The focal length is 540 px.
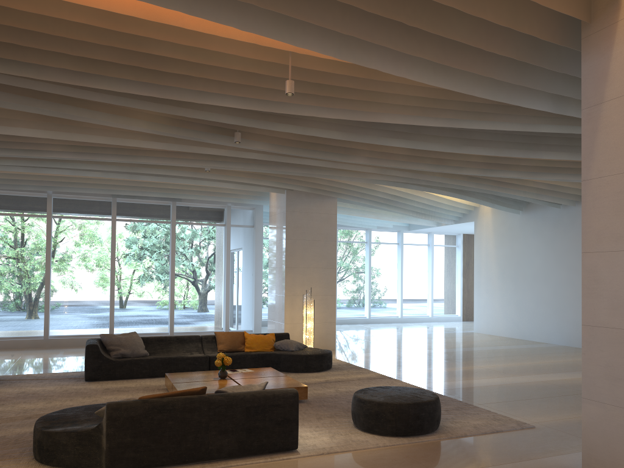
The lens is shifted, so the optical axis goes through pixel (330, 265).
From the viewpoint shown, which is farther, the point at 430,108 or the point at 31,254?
the point at 31,254

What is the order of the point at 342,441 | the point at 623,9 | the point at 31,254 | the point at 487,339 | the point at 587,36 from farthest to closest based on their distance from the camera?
1. the point at 487,339
2. the point at 31,254
3. the point at 342,441
4. the point at 587,36
5. the point at 623,9

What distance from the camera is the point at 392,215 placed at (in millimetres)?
17190

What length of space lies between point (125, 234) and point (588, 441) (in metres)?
11.4

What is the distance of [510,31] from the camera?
495 cm

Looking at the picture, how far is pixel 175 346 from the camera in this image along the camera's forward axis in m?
9.40

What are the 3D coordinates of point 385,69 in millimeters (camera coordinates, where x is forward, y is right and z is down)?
(4892, 495, -1774)

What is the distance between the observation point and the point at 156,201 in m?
13.4

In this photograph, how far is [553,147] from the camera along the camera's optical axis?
8.16 metres

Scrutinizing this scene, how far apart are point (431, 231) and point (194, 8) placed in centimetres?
1747

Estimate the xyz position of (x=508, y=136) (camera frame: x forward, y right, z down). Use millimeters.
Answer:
(7897, 2598, -1876)

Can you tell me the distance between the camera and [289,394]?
4.99m

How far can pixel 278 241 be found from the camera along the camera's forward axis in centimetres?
1243

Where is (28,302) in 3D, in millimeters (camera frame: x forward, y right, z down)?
(12310, -6874, 851)

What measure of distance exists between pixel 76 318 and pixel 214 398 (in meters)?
9.38

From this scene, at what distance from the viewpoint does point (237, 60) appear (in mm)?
5517

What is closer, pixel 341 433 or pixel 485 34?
pixel 485 34

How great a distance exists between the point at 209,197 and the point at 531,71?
29.9 ft

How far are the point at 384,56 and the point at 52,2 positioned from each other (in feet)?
9.48

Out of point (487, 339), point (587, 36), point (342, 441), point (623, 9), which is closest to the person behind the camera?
point (623, 9)

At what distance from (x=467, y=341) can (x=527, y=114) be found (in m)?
8.79

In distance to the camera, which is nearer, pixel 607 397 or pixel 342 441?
pixel 607 397

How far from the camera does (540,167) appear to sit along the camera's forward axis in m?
9.70
